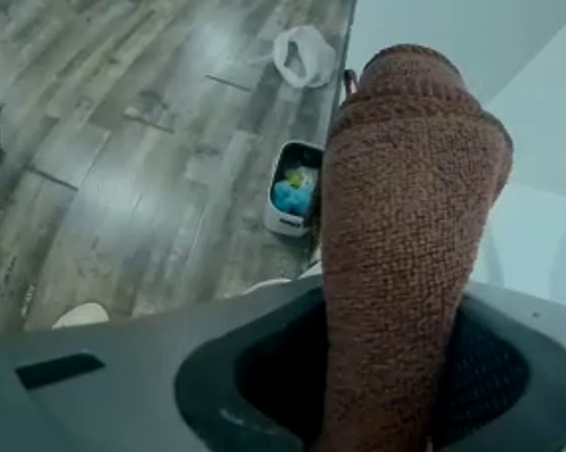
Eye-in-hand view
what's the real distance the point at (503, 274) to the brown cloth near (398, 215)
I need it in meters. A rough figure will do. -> Straight line: 0.10m.
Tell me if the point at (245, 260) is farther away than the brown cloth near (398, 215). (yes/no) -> Yes.
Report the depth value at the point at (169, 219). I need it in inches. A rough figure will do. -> 37in from the camera.
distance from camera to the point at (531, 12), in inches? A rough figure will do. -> Depth: 7in.
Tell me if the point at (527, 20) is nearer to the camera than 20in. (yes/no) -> Yes.
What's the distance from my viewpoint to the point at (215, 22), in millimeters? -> The camera is 1240mm from the point at (215, 22).
